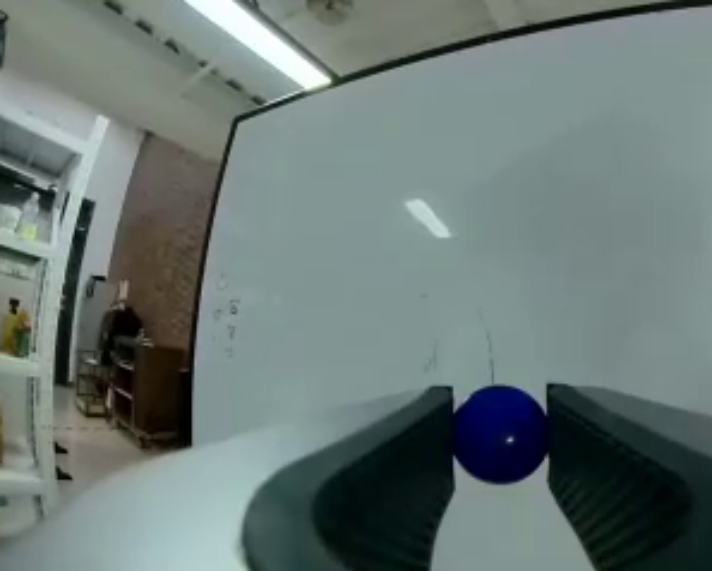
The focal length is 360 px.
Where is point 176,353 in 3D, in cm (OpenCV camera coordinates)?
(-211.0, 81.9, 445.4)

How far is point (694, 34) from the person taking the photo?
0.902ft

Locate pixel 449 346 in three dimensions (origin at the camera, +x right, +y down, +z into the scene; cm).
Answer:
(11.4, 8.0, 45.4)

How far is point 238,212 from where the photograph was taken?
0.77 meters

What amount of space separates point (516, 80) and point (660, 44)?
230 mm

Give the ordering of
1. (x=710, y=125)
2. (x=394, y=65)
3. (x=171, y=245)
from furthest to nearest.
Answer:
(x=171, y=245) > (x=394, y=65) > (x=710, y=125)

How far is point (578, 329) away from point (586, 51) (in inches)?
16.06

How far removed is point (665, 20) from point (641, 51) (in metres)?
0.08

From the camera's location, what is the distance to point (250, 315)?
27.05 inches

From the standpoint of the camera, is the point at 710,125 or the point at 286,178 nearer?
the point at 710,125

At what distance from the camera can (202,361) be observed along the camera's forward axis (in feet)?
2.48

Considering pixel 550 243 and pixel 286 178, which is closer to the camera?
pixel 550 243

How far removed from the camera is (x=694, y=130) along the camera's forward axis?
28.1 centimetres

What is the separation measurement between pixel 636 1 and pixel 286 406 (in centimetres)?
226.7

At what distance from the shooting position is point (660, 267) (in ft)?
1.00

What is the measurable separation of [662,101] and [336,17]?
149.5 centimetres

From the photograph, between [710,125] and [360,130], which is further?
[360,130]

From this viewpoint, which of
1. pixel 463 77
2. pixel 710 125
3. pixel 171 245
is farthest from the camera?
pixel 171 245

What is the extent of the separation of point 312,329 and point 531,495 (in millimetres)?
381

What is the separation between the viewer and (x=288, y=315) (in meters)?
0.63

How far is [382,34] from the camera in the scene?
182.0 cm

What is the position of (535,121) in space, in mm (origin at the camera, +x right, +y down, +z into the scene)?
(235, -225, 416)

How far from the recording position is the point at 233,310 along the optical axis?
28.25 inches
